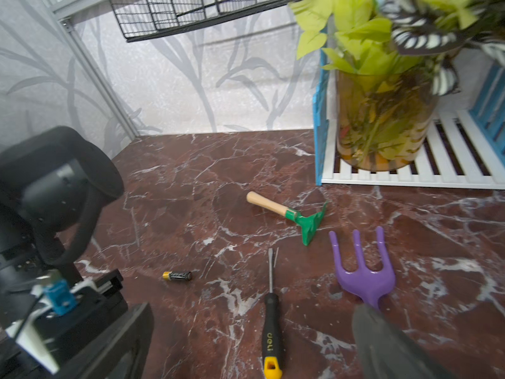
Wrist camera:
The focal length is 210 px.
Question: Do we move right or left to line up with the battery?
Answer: left

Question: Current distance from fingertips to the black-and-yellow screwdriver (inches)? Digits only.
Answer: 7.8

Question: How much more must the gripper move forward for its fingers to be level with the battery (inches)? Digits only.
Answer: 7.8

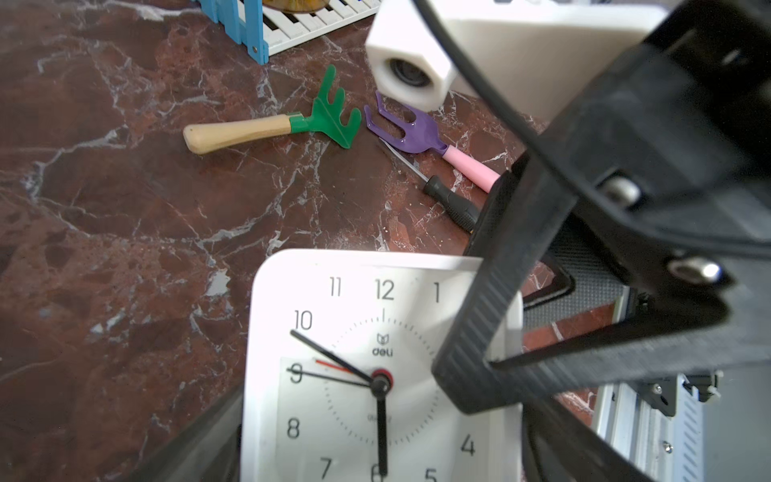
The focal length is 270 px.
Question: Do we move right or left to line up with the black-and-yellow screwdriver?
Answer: right

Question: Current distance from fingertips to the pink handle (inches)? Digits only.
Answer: 11.6

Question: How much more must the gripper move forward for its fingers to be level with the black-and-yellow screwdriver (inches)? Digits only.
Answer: 8.5

